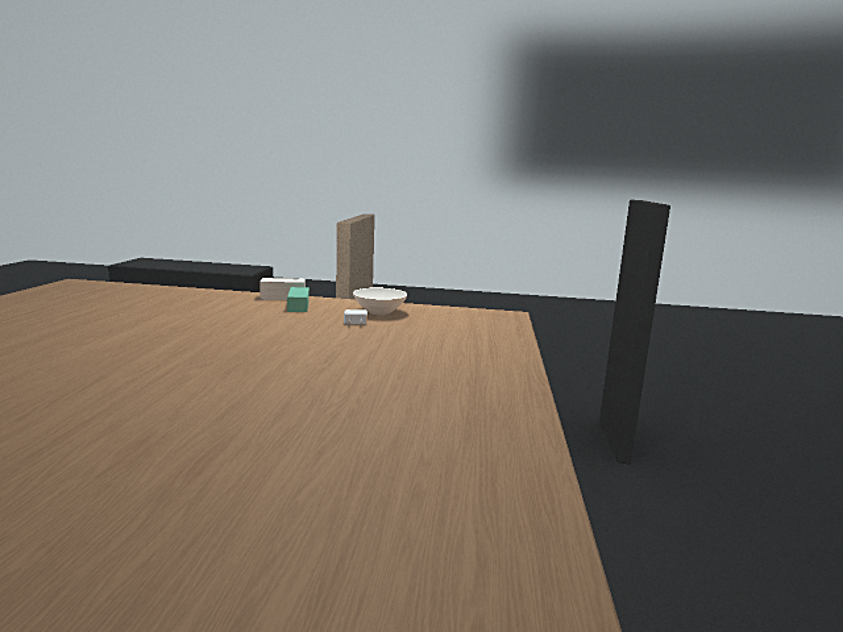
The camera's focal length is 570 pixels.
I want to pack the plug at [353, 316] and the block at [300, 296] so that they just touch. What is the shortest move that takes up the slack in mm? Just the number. 87
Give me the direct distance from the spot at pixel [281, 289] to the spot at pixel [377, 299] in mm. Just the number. 222
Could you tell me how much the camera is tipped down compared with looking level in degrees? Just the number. 14
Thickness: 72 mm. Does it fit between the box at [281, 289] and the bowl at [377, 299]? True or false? true
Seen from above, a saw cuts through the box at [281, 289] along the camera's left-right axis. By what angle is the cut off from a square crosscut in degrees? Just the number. 81
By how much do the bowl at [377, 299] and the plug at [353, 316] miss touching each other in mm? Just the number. 22
